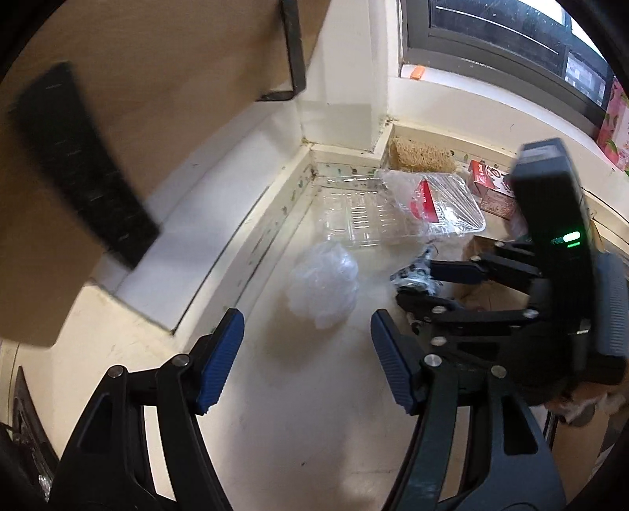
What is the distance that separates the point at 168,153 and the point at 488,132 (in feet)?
1.266

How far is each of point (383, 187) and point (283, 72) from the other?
15.8cm

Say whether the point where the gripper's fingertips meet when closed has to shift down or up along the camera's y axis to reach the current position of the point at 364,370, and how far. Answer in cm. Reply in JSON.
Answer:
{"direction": "down", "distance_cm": 5.9}

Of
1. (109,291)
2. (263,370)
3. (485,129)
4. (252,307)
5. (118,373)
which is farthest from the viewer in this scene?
(485,129)

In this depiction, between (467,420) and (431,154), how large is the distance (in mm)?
282

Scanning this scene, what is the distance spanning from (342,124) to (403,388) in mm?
265

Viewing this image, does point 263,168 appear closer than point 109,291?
No

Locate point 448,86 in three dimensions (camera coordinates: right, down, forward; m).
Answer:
(0.189, -0.220, 0.235)

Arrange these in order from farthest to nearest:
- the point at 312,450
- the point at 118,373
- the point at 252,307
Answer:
the point at 252,307 → the point at 312,450 → the point at 118,373

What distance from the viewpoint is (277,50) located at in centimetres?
13.0

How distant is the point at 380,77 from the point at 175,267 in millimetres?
289

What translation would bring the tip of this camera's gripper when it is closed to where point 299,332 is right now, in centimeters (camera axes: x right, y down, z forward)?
(-0.8, 3.4, 6.0)

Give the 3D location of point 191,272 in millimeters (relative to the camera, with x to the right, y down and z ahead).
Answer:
(-94, 20, 176)

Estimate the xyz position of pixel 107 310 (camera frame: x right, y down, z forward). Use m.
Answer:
(-0.264, 0.081, 0.228)

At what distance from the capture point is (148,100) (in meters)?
0.069

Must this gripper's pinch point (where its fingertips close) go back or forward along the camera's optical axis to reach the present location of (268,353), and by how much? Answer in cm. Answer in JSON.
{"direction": "forward", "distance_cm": 5.2}

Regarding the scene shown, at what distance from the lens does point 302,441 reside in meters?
0.138

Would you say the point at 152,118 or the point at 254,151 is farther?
the point at 254,151

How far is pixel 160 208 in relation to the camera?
0.135 meters

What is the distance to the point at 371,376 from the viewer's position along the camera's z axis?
161 millimetres

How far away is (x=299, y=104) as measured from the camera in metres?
0.247

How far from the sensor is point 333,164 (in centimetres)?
28.6

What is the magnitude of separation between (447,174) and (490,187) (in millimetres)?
56

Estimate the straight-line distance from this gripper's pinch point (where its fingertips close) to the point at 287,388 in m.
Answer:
0.083

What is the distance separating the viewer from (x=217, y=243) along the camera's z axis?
19.8 cm

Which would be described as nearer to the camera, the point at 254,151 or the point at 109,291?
the point at 109,291

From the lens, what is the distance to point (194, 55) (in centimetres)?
7.5
